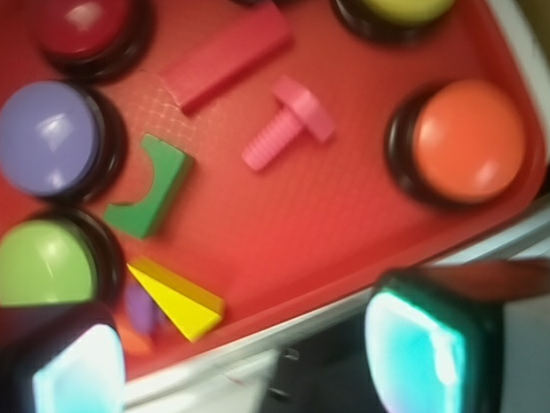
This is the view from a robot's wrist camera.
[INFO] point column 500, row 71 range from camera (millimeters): 231
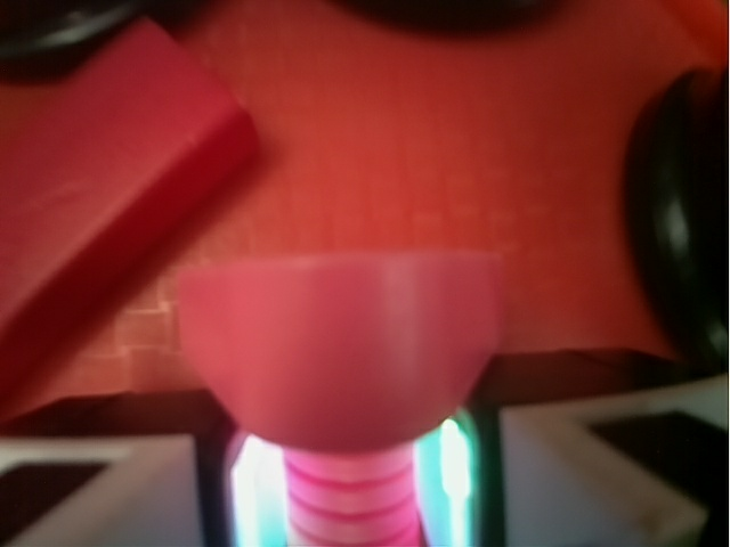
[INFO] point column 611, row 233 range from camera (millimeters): 88
